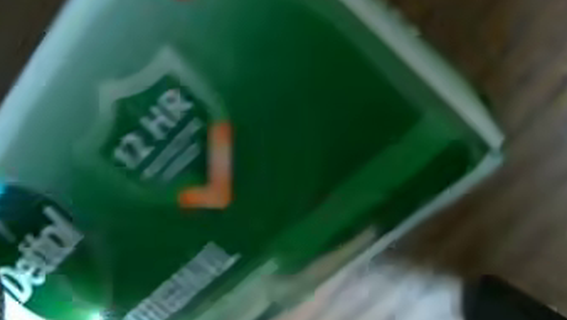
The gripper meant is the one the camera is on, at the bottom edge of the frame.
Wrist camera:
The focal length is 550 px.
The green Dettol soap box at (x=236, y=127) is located 4 cm from the end effector's fingertips.
